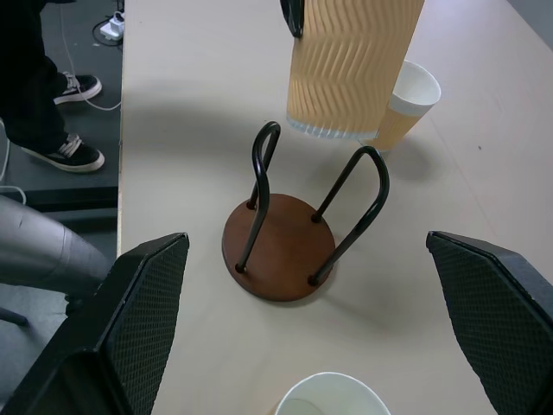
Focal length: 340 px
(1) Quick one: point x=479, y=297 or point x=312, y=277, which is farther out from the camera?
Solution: point x=312, y=277
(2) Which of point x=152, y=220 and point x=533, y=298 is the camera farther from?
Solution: point x=152, y=220
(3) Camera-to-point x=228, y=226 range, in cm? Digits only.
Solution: 31.2
